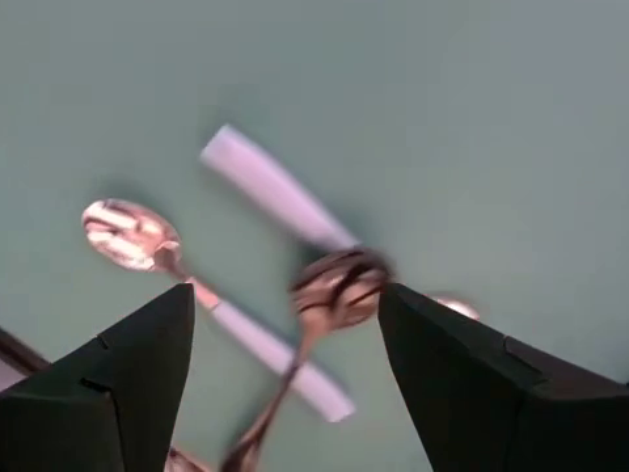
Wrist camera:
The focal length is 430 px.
Aiming the tool tip at the pink-handled spoon near (273,203) without moving forward requires 0.5 centimetres to the left and 0.8 centimetres up.
Along where the gripper points, the separation between its tips and the pink-handled spoon near (273,203) is 7.1 centimetres.
